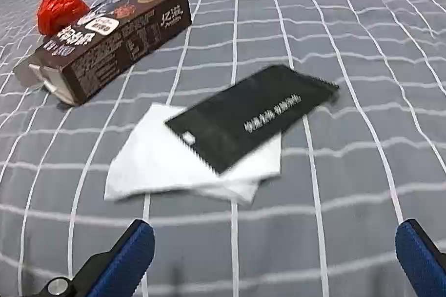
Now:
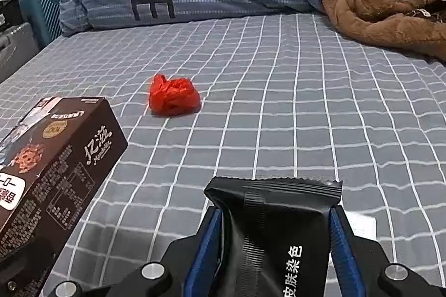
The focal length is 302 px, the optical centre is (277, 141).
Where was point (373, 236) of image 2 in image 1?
[276, 148]
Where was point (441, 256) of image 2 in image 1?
[394, 179]
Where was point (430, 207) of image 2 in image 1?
[373, 108]
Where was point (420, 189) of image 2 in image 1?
[358, 85]
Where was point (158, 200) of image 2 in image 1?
[19, 127]
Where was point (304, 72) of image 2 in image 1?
out of view
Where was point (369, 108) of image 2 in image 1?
[291, 3]
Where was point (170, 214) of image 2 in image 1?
[24, 141]
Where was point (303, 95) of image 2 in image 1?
out of view
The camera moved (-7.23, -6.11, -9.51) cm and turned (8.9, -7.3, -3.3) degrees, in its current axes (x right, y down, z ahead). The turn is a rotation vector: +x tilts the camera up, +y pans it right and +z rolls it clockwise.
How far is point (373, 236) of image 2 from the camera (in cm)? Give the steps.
In image 1: (276, 148)
Lens distortion: too large to triangulate
Depth by eye ≈ 27.5 cm
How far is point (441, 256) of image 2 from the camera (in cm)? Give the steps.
In image 1: (394, 179)
Lens distortion: too large to triangulate
Depth by eye ≈ 25.4 cm
